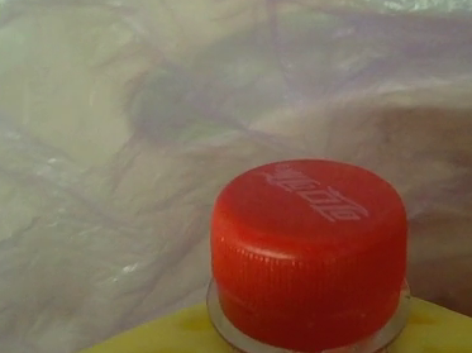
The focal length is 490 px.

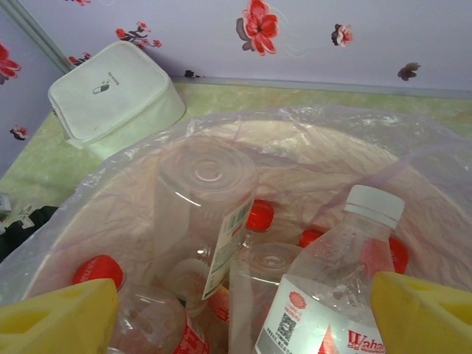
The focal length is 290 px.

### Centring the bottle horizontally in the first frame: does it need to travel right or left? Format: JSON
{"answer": "left"}

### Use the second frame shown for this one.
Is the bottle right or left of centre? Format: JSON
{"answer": "right"}

